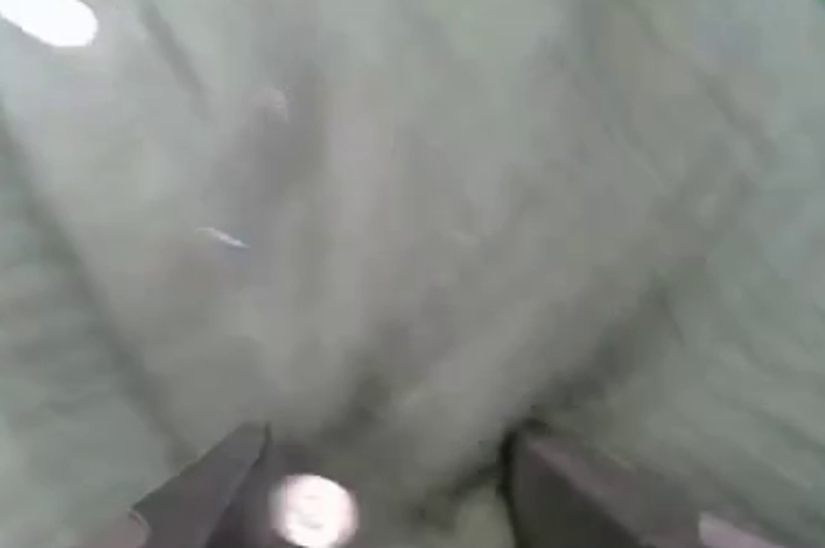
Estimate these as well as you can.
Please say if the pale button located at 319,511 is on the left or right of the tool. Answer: Left.
